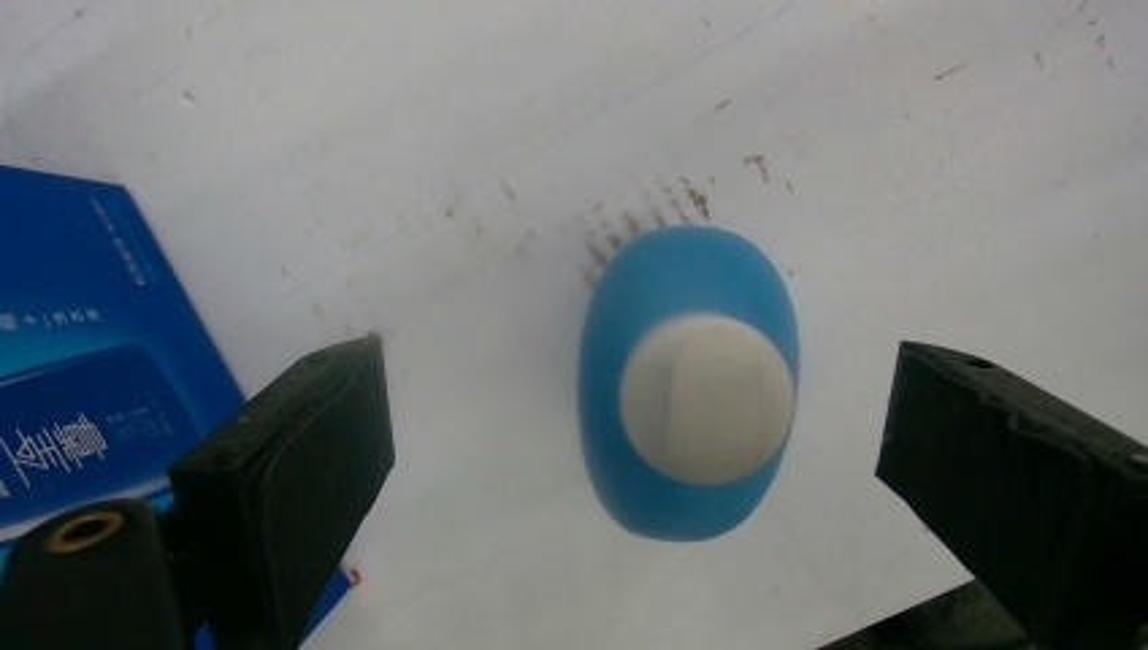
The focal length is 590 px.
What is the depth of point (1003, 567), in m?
0.07
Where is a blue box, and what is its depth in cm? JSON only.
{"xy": [96, 394], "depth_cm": 23.3}
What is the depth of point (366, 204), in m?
0.30
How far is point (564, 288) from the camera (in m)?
0.30
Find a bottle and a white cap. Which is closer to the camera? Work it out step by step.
Bottle: pixel (683, 285), depth ~ 12.8 cm
White cap: pixel (705, 399), depth ~ 10.2 cm
Depths: 10.2 < 12.8
Closer to the camera: white cap
